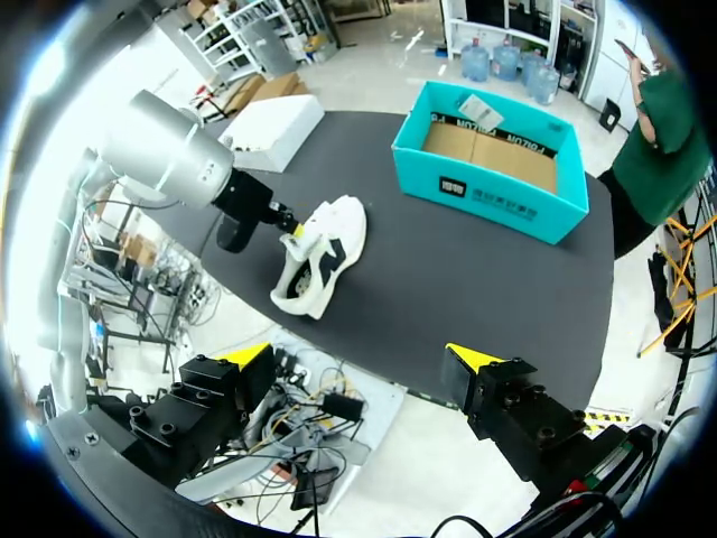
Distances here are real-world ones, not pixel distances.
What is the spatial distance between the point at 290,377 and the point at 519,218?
1181 millimetres

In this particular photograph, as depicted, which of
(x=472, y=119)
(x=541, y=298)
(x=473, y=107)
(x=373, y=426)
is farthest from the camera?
(x=373, y=426)

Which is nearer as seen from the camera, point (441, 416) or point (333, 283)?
point (333, 283)

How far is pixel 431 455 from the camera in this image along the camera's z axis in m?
0.910

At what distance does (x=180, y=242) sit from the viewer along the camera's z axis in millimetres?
755

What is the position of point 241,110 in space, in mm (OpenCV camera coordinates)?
(-1296, -1682, 1952)

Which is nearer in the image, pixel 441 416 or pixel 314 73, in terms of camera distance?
pixel 441 416

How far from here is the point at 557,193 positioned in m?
0.430

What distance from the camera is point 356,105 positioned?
1.880 meters

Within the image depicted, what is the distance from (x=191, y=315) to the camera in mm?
1591

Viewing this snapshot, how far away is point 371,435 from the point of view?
0.953 metres

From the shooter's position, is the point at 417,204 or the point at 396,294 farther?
the point at 417,204

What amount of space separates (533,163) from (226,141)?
3.402 ft

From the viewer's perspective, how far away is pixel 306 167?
665 millimetres

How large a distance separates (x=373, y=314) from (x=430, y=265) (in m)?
0.158

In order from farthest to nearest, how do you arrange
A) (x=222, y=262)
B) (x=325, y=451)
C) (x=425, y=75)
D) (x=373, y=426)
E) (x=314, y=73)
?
1. (x=314, y=73)
2. (x=425, y=75)
3. (x=373, y=426)
4. (x=325, y=451)
5. (x=222, y=262)

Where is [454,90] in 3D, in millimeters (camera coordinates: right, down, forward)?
(239, -442, 448)

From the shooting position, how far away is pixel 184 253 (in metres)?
1.724

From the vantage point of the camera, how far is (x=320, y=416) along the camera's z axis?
39.24 inches

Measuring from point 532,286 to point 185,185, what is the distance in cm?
62.4

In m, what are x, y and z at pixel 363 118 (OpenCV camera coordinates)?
(0.011, -0.483, 0.679)

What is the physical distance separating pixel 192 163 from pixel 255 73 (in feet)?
15.658

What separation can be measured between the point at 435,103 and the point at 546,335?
2.098 feet
